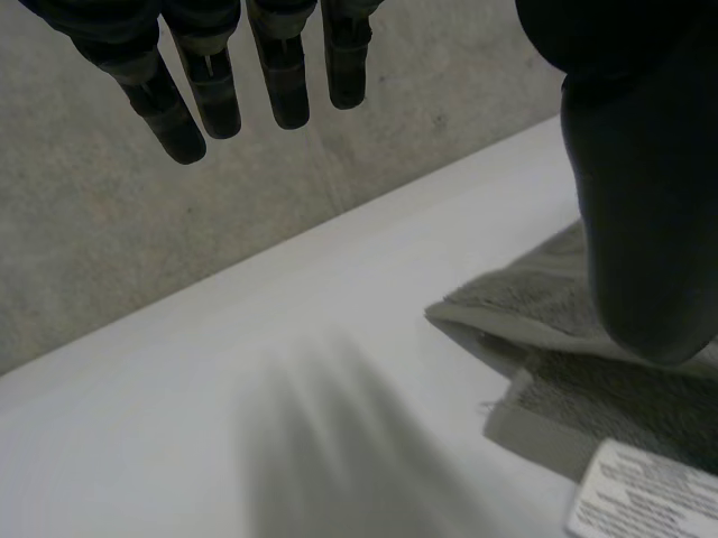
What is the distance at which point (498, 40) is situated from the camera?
2.395 feet

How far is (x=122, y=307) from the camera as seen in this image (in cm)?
62.7

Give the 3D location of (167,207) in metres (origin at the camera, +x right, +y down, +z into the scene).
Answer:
(-0.270, -0.091, 0.615)

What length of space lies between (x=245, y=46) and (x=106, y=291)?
0.392m

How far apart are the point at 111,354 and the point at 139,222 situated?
0.629ft

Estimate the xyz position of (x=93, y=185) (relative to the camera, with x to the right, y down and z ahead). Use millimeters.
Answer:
(-351, -115, 576)

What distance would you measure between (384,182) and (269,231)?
20.2cm

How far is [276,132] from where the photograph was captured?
25.25 inches

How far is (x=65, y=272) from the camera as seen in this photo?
0.590m

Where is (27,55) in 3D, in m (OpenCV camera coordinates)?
(-0.394, -0.258, 0.518)

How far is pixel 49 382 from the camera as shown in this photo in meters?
0.500

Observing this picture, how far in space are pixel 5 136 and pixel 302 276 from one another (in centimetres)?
39.9

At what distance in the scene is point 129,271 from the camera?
2.030 feet

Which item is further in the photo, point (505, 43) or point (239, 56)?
point (505, 43)

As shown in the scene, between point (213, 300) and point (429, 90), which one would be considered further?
point (429, 90)

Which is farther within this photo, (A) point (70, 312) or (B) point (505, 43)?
(B) point (505, 43)

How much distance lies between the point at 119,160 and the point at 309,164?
0.258 m

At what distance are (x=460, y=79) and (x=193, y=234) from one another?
493mm

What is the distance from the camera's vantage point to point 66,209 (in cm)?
57.2

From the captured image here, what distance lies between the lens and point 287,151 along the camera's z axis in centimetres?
65.4

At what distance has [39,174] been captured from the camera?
55.2 cm
